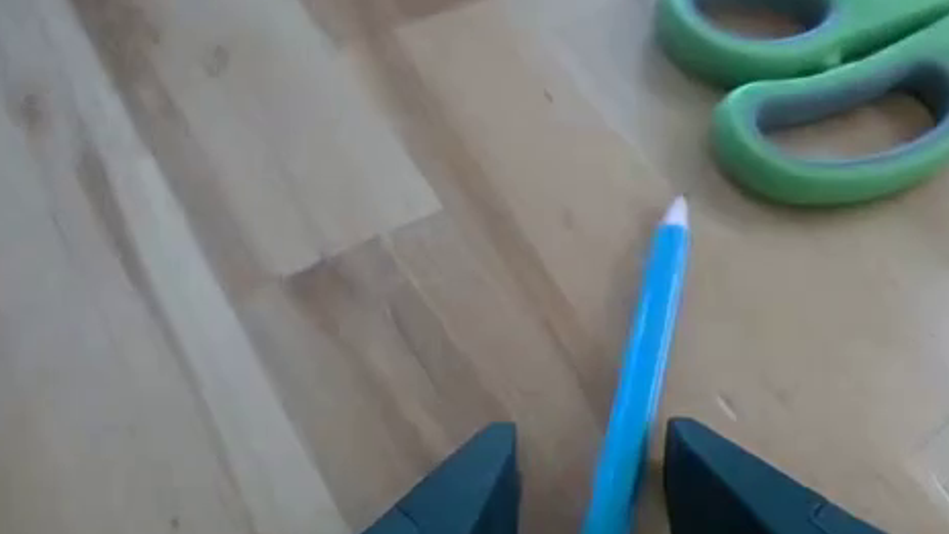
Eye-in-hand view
The lateral correction needed for the green scissors near <839, 76> is to the right.
The fingertips would draw even with the green scissors near <839, 76> after a forward move of 2.2 inches.
Measured along the approach axis, the fingertips are short of the blue pencil near <641, 352> by 0.3 inches.
The in-plane displacement between the gripper axis and the blue pencil near <641, 352> amounts to 0.3 inches to the right and 0.5 inches up.
